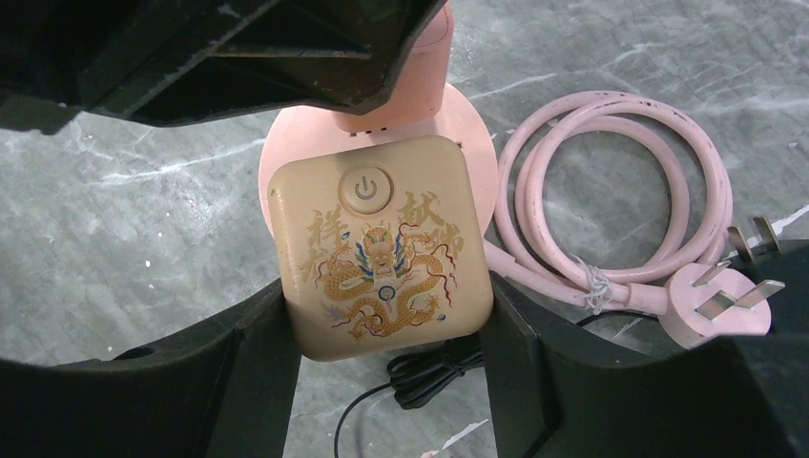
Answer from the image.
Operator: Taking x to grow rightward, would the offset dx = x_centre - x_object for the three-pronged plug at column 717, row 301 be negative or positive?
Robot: negative
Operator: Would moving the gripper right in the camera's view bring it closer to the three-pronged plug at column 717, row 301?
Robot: yes
